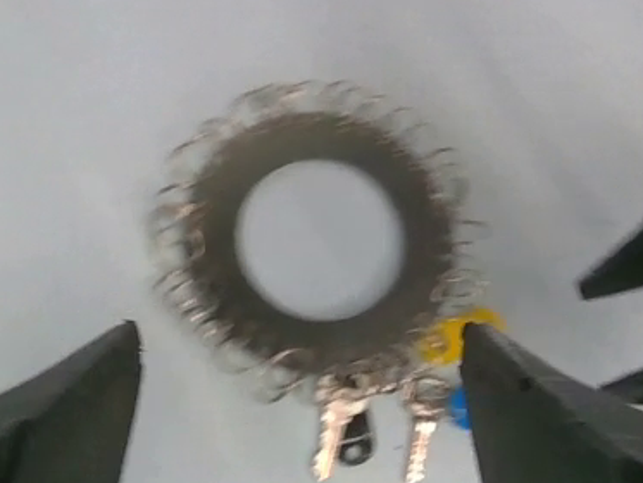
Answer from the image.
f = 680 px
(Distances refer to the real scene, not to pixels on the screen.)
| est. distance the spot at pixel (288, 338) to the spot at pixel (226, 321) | 3.1 centimeters |
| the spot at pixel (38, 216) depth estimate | 32.0 centimeters |
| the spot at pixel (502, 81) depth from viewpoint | 39.6 centimeters |
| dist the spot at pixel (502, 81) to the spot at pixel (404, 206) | 10.4 centimeters |
